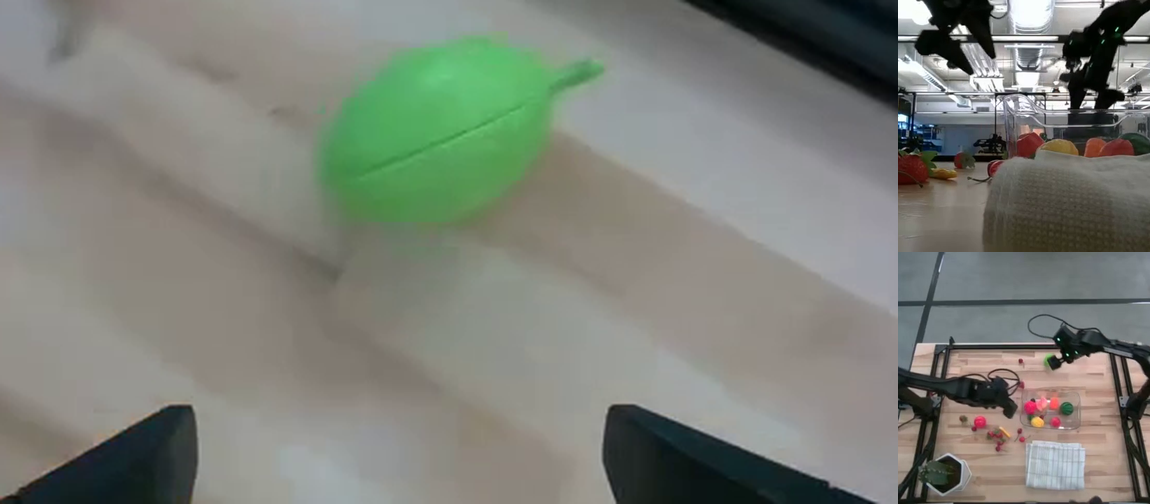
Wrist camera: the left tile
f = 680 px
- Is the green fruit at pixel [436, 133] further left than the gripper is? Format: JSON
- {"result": false}
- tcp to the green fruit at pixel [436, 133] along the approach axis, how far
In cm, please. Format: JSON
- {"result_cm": 9.1}
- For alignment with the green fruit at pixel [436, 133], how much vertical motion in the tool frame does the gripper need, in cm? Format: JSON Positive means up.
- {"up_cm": 3.9}
